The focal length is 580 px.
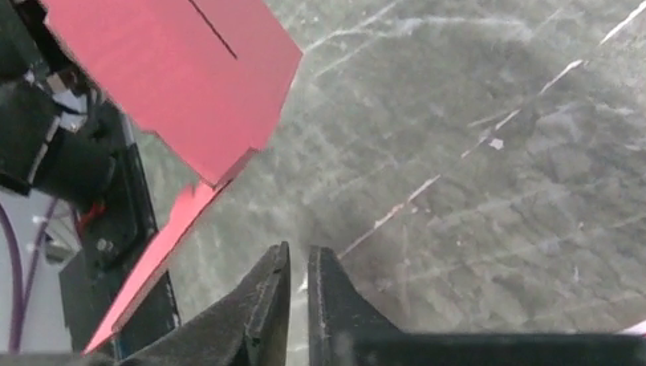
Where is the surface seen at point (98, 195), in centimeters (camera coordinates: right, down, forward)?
(-20.7, 1.2, 53.1)

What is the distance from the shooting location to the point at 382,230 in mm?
349

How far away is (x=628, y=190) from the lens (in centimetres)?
27.3

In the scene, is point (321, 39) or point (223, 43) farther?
point (321, 39)

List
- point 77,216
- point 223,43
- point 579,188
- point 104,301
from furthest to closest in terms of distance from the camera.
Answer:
point 77,216
point 104,301
point 579,188
point 223,43

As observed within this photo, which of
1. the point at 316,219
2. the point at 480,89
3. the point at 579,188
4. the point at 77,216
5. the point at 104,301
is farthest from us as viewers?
the point at 77,216

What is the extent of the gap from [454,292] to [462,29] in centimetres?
17.0

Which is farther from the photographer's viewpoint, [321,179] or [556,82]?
[321,179]

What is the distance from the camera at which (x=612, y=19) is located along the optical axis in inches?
12.26

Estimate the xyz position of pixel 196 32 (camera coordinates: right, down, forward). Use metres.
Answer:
(-0.038, -0.046, 0.174)

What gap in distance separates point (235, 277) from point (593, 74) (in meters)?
0.262

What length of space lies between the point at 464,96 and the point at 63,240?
1.377 feet

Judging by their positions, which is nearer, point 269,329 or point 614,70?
point 269,329

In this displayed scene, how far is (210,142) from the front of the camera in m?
0.148

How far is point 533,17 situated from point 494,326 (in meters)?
0.183

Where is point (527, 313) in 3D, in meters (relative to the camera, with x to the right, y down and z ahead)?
(0.100, 0.064, 0.280)

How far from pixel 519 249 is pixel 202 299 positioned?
23.3cm

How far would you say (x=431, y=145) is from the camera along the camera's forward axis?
351 mm

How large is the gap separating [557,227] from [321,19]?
259 mm

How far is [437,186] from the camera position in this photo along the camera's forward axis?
13.31 inches

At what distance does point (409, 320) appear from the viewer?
316 mm

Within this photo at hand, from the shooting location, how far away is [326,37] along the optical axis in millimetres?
447

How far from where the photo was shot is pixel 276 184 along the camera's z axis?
41.9 centimetres
